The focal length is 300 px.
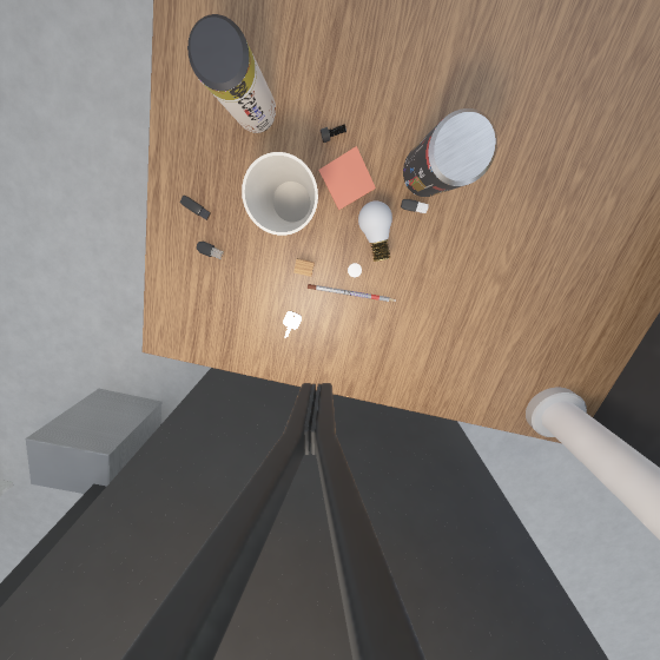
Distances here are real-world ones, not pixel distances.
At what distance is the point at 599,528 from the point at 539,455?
2.510 feet

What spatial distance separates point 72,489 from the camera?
129.3 cm

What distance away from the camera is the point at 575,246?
428 millimetres

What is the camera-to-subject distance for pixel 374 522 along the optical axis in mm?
556

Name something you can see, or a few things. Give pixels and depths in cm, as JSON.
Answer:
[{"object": "key", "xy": [291, 321], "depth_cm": 46.7}, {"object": "bulb", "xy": [376, 228], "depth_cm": 38.4}, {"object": "cup", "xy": [279, 193], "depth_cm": 40.7}, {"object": "block", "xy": [304, 266], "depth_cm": 42.9}, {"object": "can", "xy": [451, 153], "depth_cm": 28.5}, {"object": "pencil", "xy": [349, 292], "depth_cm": 44.8}]

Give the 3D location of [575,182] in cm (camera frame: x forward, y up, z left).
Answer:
(40.1, 20.0, -33.3)

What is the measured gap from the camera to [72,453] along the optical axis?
1227 millimetres

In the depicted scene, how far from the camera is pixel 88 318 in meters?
1.464

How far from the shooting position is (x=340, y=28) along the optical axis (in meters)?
0.351

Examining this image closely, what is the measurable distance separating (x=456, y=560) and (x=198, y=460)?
1.689ft

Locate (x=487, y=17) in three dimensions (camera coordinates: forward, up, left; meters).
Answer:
(0.345, 0.365, -0.184)

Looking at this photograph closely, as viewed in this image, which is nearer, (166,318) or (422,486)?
(166,318)

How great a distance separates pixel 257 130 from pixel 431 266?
11.71 inches

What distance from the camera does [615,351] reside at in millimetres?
481

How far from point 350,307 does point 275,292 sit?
11.9 cm

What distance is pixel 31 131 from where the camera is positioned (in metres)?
1.202

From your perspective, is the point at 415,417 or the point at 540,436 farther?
the point at 415,417

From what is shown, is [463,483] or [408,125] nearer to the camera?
[408,125]
